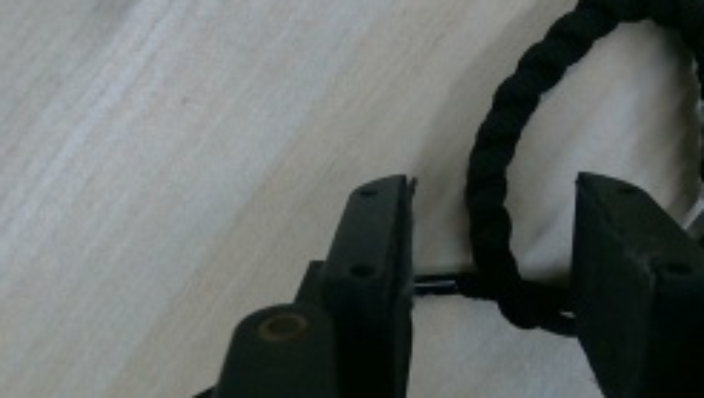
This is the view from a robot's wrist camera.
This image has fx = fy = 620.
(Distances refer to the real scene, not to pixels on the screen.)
- est. distance the spot at (133, 319) to the spot at (27, 50): 0.053 m
- distance camera to the spot at (27, 50): 0.119 m
- camera range to the spot at (699, 201): 0.118 m
- sensor-to-spot at (522, 150) distance: 0.118 m
- measured depth of the spot at (84, 290): 0.126 m
